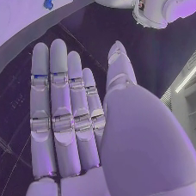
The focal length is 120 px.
Query: Would you say the point at [21, 130] sits under 0.39m away from the camera? True or false?
Result: false
Query: Would you say the point at [24, 24] sits under 0.1m away from the camera? True or false?
Result: false
Query: Would you say the point at [154, 40] sits under 0.8m away from the camera? True or false?
Result: false
Query: Would you say the point at [164, 35] sits under 1.7m away from the camera? True or false?
Result: true
Query: Would you say the point at [195, 138] sits under 1m away from the camera? True or false?
Result: false
Query: Would you say the point at [147, 82] sits under 3.1m away from the camera? True or false?
Result: true
Query: In this picture, how far from the camera is the point at [51, 31]? Measure in m. Reply in plain English.
Result: About 0.800m.
Query: If you measured straight from the point at [51, 31] to the point at [164, 35] with a ruler, what would you get? Measure in m. Reply in plain English.
Result: About 1.093m apart.
